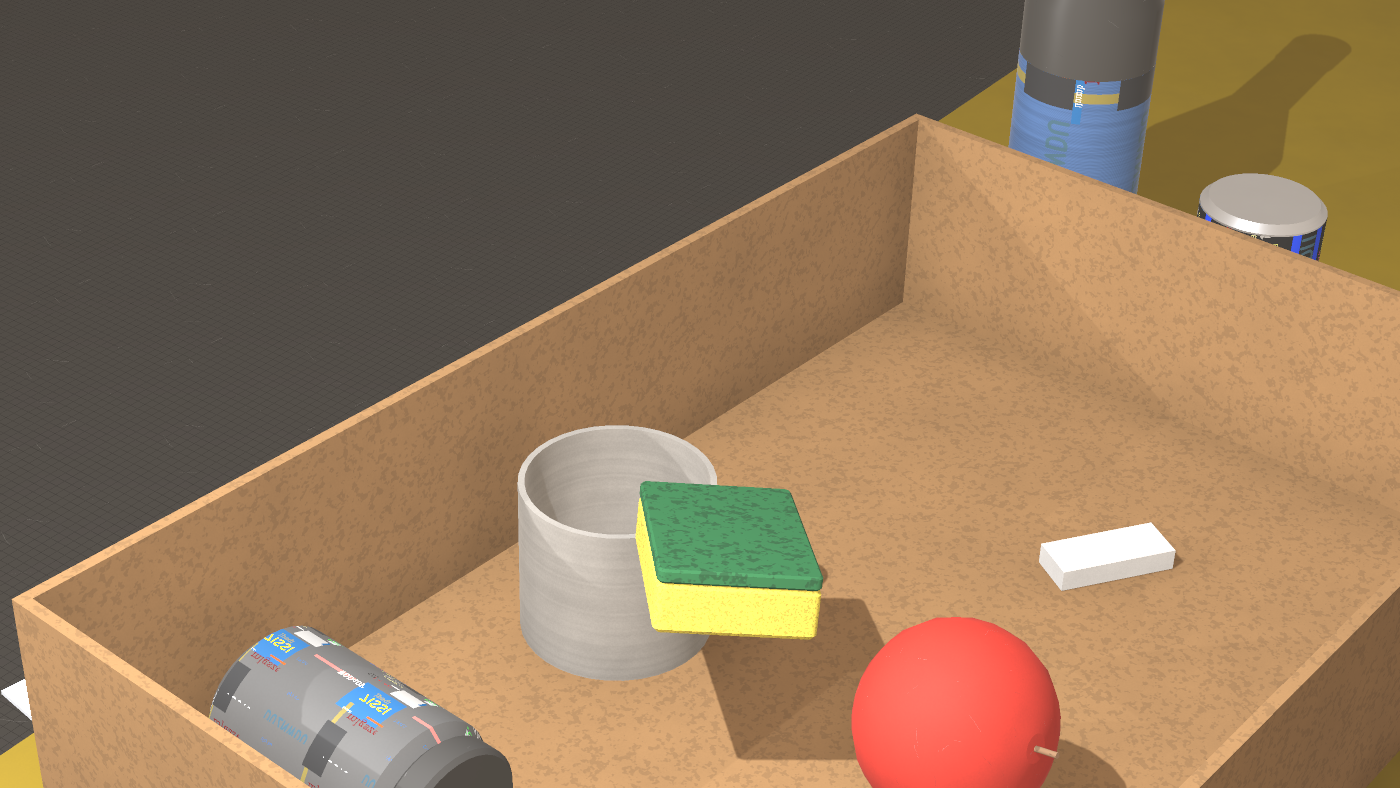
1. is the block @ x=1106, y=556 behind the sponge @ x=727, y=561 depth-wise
Yep.
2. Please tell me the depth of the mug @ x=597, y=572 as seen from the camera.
Estimated at 1.005 m.
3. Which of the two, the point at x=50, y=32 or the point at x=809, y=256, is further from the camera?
The point at x=50, y=32 is the farther one.
